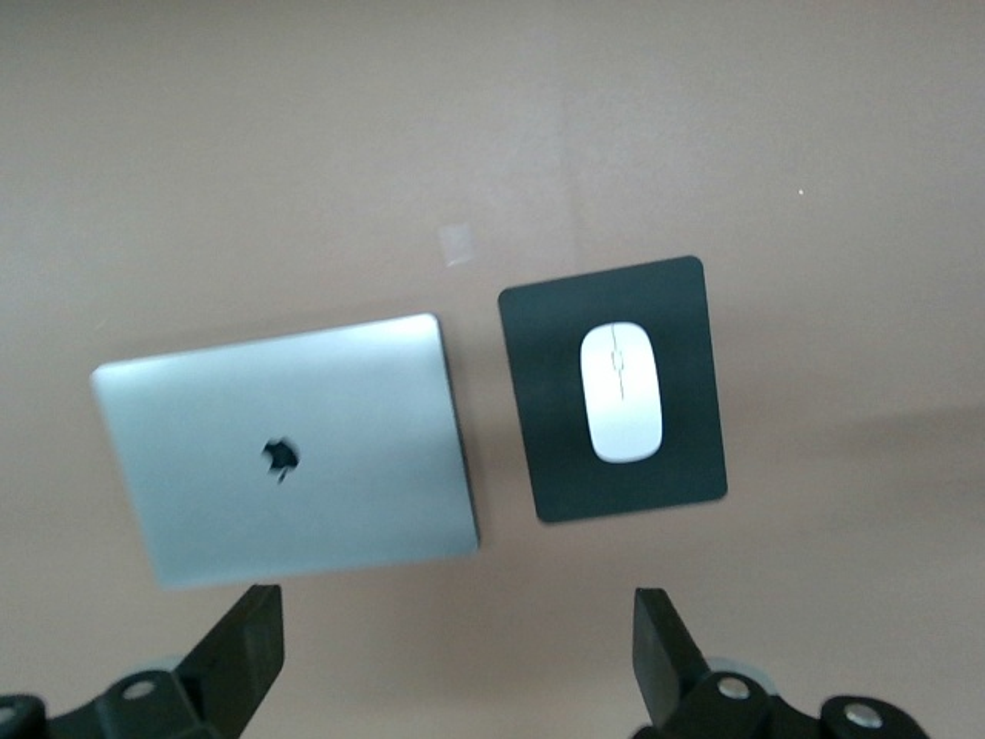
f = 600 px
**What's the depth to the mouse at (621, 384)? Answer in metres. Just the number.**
0.480

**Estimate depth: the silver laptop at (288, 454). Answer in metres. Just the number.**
0.510

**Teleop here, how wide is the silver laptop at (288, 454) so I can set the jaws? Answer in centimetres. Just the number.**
21.1

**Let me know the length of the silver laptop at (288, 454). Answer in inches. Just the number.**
11.9

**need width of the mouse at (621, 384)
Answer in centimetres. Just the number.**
6.0

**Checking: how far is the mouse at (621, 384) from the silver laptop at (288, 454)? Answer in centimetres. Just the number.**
28.7

